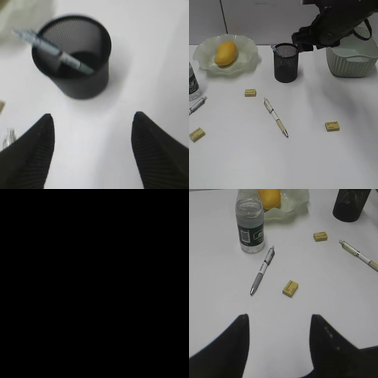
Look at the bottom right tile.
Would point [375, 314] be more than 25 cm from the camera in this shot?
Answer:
yes
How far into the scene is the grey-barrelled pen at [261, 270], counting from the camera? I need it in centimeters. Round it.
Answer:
43 cm
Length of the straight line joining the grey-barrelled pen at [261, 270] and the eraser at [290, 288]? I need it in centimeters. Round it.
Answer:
8 cm
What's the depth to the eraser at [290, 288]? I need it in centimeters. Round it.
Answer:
40 cm
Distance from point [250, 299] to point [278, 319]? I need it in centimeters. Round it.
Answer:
7 cm
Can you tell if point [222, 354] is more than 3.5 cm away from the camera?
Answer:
yes
